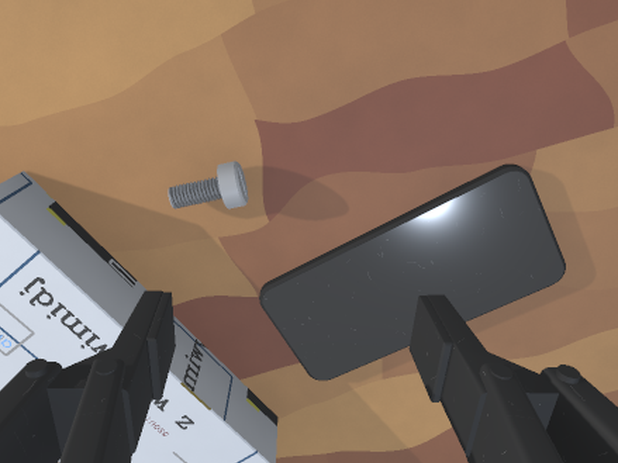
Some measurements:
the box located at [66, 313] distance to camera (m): 0.234
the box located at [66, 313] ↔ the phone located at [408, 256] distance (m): 0.179
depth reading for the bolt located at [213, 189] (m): 0.236
